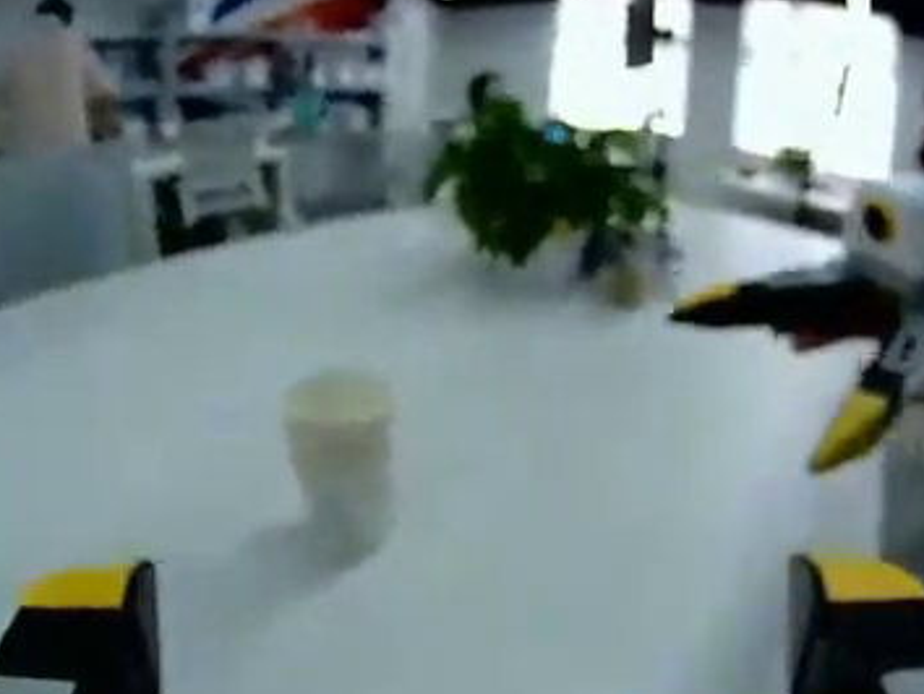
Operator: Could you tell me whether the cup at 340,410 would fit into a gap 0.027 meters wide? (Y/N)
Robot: N
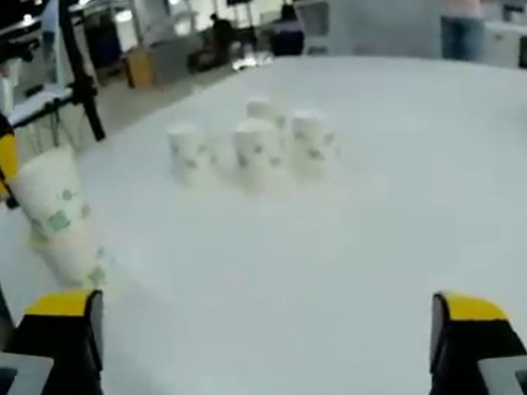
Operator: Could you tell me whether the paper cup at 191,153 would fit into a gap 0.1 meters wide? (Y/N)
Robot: Y
